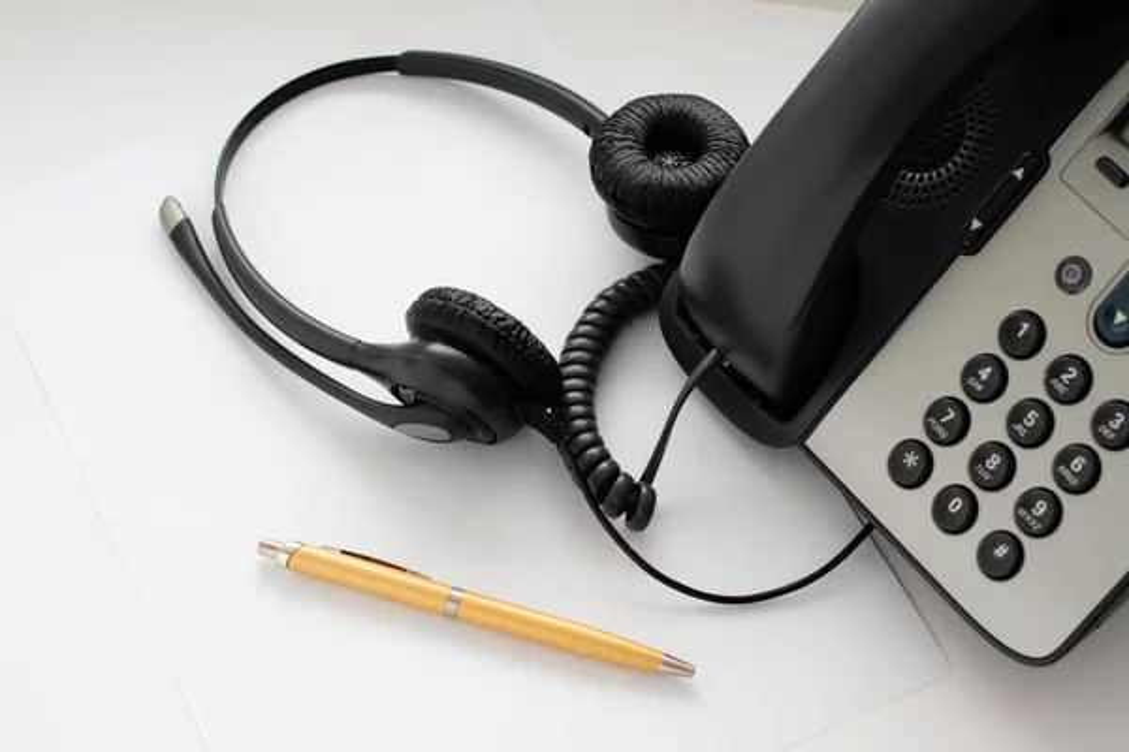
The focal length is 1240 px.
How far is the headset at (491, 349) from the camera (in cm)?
59.8
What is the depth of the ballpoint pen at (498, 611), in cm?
54.2
